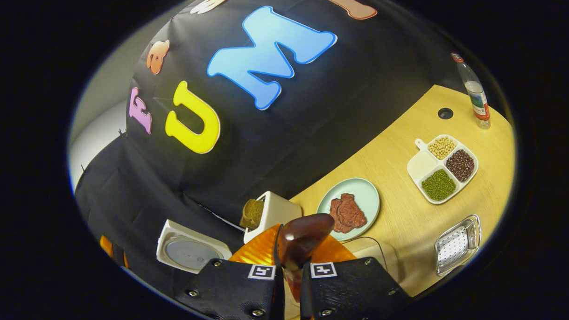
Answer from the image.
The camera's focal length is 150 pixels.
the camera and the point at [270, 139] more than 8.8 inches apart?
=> yep
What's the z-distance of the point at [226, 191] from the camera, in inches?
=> Depth: 26.5 inches.
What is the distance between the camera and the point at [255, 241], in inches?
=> Depth: 4.0 inches.
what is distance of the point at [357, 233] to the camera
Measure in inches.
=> About 10.6 inches.
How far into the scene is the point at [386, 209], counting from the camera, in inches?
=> Maybe 10.8 inches.
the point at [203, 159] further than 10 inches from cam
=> yep
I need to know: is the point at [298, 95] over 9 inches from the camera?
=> yep
